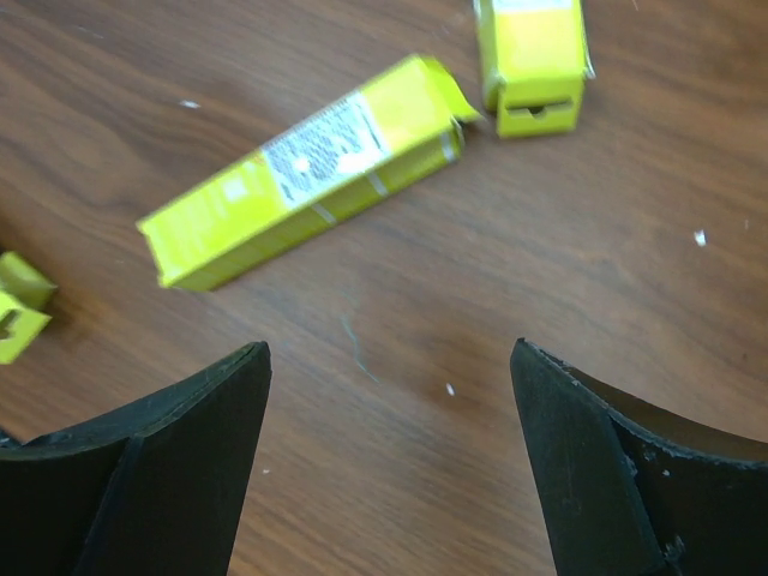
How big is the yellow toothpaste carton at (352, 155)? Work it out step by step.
Physical span ≈ 16.6 cm
Endpoints: (159, 273), (460, 91)
Span in the image = √((460 − 159)² + (273 − 91)²) = 352 px
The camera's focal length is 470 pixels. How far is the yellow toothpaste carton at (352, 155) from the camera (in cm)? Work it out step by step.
Depth = focal length × physical span / span in the image = 470 × 16.6 / 352 = 22.2 cm
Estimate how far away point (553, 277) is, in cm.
23.3
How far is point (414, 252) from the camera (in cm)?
24.5
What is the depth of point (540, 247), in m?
0.234
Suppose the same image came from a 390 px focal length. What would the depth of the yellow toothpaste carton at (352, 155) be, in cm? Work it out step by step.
Depth = focal length × physical span / span in the image = 390 × 16.6 / 352 = 18.4 cm
